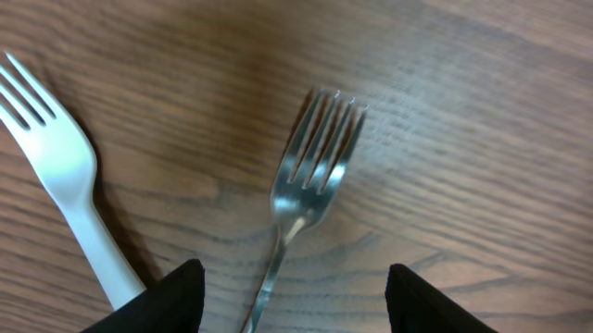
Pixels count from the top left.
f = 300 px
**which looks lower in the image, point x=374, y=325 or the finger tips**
point x=374, y=325

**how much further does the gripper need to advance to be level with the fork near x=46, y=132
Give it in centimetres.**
4.2 cm

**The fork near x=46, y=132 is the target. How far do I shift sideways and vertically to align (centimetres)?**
left by 9.9 cm, up by 3.3 cm

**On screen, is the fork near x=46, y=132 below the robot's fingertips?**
no

